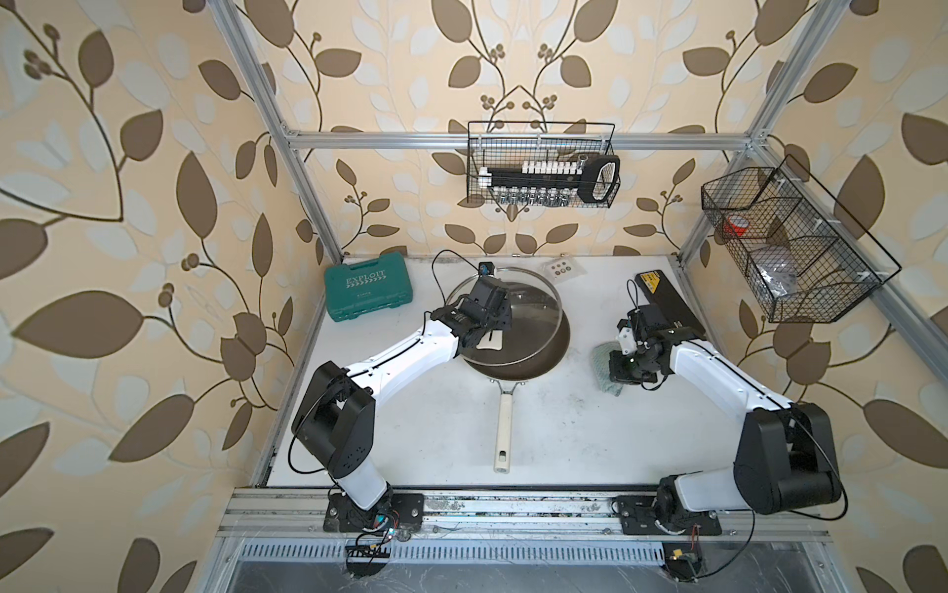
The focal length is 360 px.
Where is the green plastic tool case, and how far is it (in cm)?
(358, 287), 108.5 cm
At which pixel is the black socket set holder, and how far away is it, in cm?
(596, 178), 85.3 cm
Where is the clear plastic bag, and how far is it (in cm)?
(780, 276), 74.3 cm
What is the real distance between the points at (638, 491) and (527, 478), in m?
0.241
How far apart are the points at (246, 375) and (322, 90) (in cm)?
68.5
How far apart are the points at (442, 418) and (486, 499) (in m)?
0.208
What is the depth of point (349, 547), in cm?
72.7
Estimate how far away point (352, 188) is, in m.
1.063
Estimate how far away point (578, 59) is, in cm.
80.9
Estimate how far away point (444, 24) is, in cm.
76.0
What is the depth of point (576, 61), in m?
0.813
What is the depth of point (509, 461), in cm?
71.2
